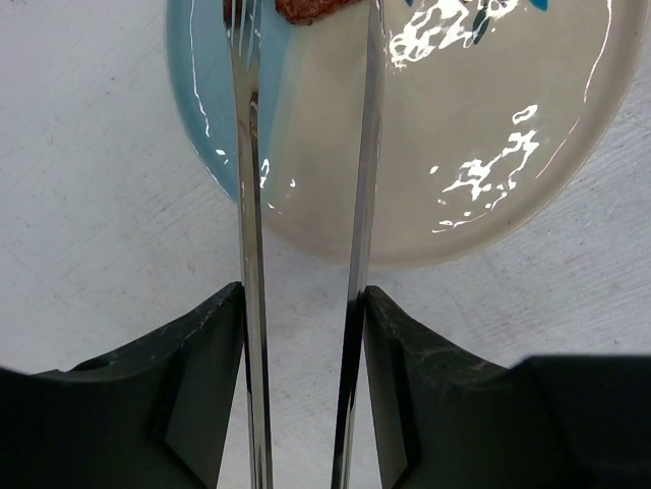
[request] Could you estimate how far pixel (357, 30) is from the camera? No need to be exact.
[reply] 18 cm
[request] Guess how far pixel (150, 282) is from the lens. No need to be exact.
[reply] 27 cm
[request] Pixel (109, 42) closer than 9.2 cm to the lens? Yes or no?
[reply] no
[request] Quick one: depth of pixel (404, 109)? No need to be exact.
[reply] 19 cm
